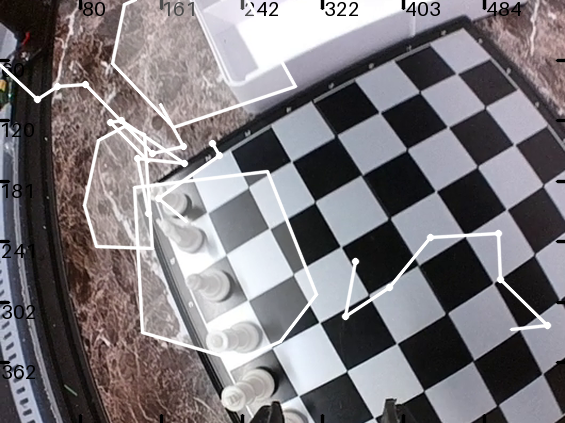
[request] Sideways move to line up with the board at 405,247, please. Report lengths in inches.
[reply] 1.6 in to the right to line up with the board at 405,247.
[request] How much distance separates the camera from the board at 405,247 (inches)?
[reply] Looks like 8.0 in.
